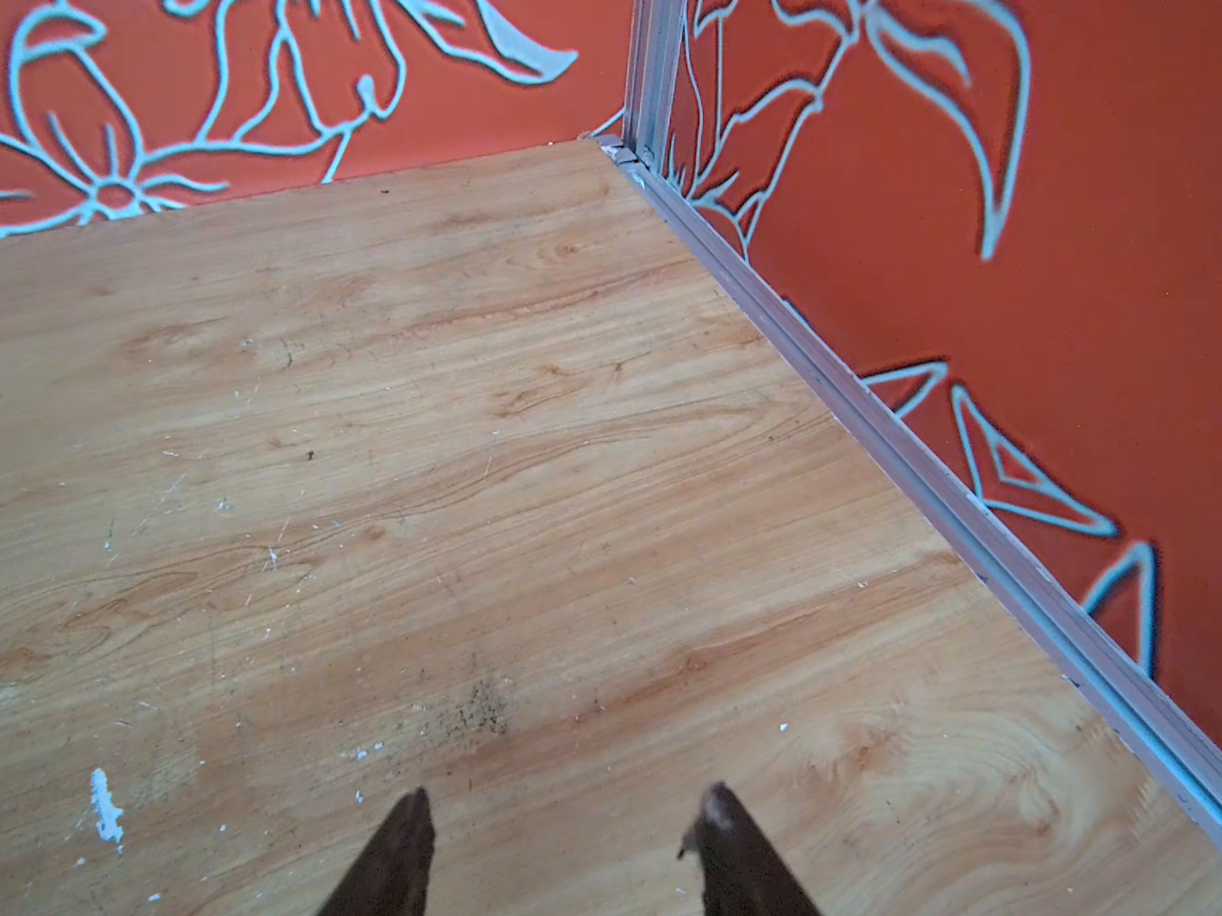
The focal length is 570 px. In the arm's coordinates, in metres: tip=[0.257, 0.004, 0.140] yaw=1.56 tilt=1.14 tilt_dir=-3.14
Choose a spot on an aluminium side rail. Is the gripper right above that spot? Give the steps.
Aluminium side rail: pixel (1006, 546)
Where the gripper would land: (570, 900)
Error right in the picture ≈ 0.261 m
Error up in the picture ≈ 0.166 m
Picture right, in the arm's axes = (cos(yaw), sin(yaw)) = (cos(1.56), sin(1.56)) = (0.011, 1.000)
Picture up, in the arm's axes = (-sin(yaw), cos(yaw)) = (-1.000, 0.011)
Move = error right · picture right + error up · picture up = 0.261 · (0.011, 1.000) + 0.166 · (-1.000, 0.011) = (-0.163, 0.263) m
Target = tip + move = (0.257, 0.004) + (-0.163, 0.263) = (0.094, 0.267) m
Distance to move = √((-0.163)² + 0.263²) = 0.309 m
Lined up (within 0.02 m)? 0.309 ≥ 0.02, so no
